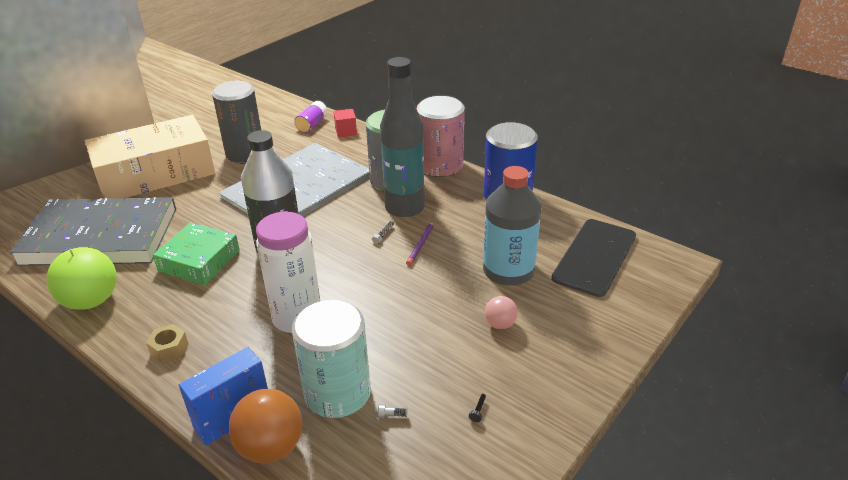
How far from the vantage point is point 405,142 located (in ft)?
3.189

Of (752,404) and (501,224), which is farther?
(752,404)

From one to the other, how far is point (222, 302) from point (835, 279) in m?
1.973

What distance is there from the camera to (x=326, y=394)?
73.1 centimetres

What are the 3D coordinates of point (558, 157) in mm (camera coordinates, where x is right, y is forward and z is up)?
(525, 2760, 322)

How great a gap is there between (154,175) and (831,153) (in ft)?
8.547

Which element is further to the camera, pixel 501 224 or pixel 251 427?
pixel 501 224

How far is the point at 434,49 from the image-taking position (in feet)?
11.875

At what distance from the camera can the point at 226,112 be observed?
1115mm

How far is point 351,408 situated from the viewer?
752 millimetres

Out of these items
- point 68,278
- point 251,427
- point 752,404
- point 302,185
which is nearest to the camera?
point 251,427

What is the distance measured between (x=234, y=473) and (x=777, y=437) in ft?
4.831

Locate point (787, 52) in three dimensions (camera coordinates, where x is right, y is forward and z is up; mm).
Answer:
(1724, 3352, 889)

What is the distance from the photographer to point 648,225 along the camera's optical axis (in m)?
2.400

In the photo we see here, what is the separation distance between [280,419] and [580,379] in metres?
0.335

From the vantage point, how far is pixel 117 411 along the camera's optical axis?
181.1 cm

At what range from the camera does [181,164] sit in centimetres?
111.5
